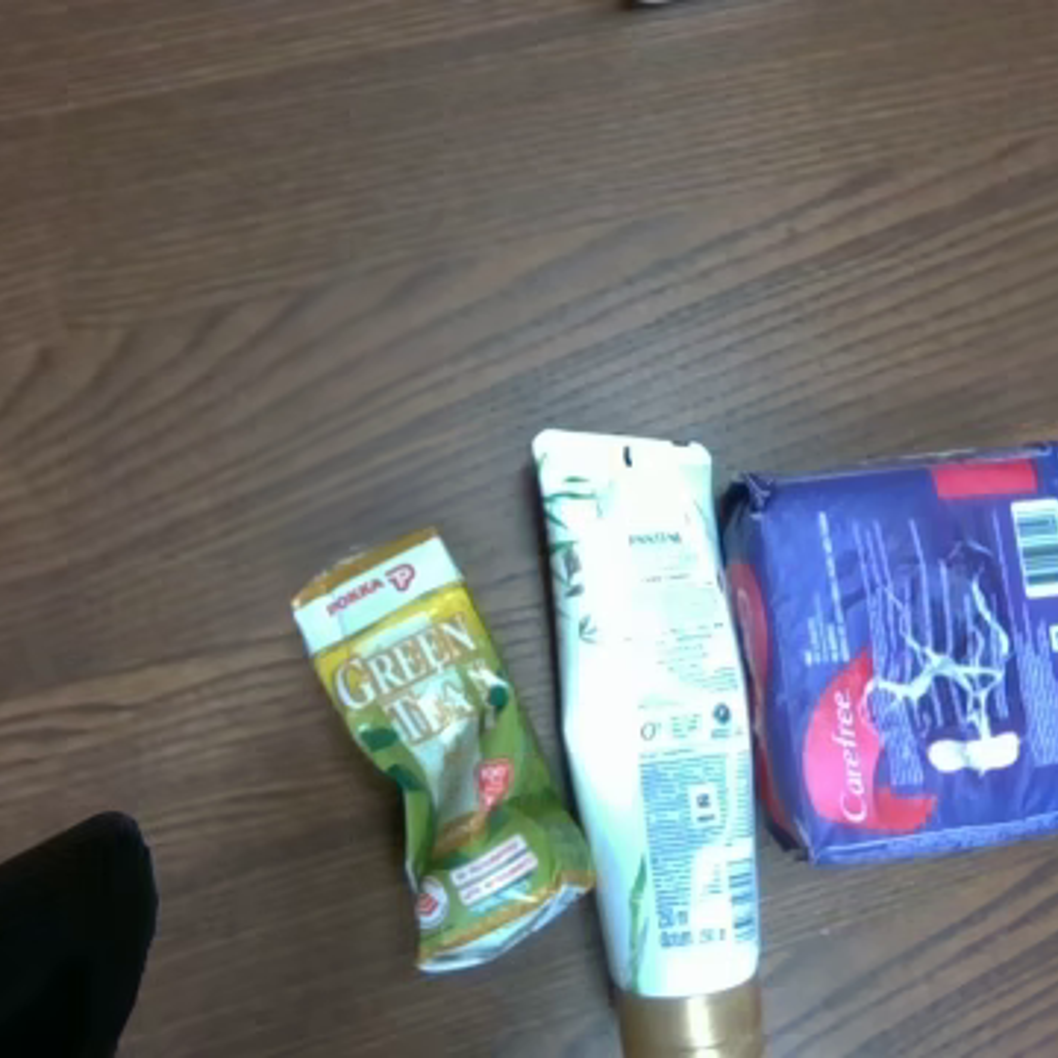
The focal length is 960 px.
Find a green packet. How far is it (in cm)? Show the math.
Position in the image: (401, 648)
Edge pixels: (375, 552), (516, 941)
Span in the image = sqrt((516 - 375)**2 + (941 - 552)**2) = 414 px
Physical span ~ 12.8 cm
Distance from the camera = focal length * physical span / span in the image = 960 * 12.8 / 414 = 29.7 cm
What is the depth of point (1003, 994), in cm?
35.5
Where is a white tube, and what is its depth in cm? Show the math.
Position in the image: (653, 721)
Edge pixels: (568, 751), (746, 731)
Span in the image = sqrt((746 - 568)**2 + (751 - 731)**2) = 179 px
Physical span ~ 6.0 cm
Distance from the camera = focal length * physical span / span in the image = 960 * 6.0 / 179 = 32.2 cm
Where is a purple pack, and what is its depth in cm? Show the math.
Position in the image: (941, 747)
Edge pixels: (898, 464), (956, 847)
Span in the image = sqrt((956 - 898)**2 + (847 - 464)**2) = 387 px
Physical span ~ 12.6 cm
Distance from the camera = focal length * physical span / span in the image = 960 * 12.6 / 387 = 31.3 cm
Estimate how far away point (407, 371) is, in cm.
36.1
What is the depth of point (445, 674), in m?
0.30
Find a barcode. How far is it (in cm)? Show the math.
Position in the image: (1047, 556)
Edge pixels: (1037, 501), (1051, 594)
Span in the image = sqrt((1051 - 1037)**2 + (594 - 501)**2) = 94 px
Physical span ~ 3.2 cm
Distance from the camera = focal length * physical span / span in the image = 960 * 3.2 / 94 = 32.7 cm
